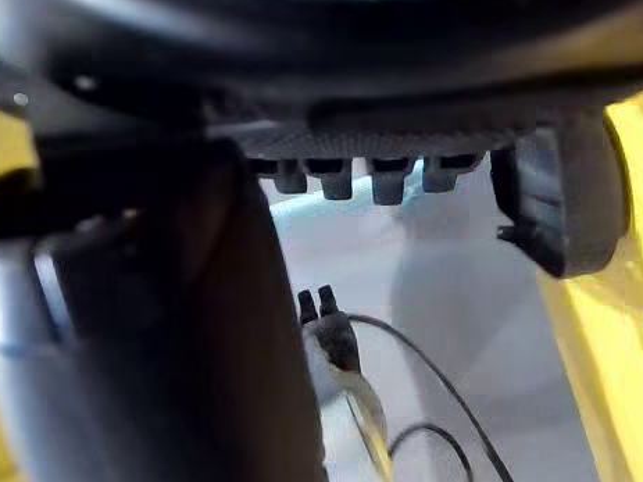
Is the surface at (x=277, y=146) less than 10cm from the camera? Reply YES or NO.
YES
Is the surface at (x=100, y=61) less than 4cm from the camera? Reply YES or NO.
NO
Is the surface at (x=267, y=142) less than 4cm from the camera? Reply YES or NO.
NO
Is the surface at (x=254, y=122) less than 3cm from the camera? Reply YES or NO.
NO
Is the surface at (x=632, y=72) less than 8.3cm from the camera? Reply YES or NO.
YES
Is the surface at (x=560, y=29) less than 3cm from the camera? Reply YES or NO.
NO
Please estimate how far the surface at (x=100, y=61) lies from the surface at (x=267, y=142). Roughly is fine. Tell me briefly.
approx 3cm
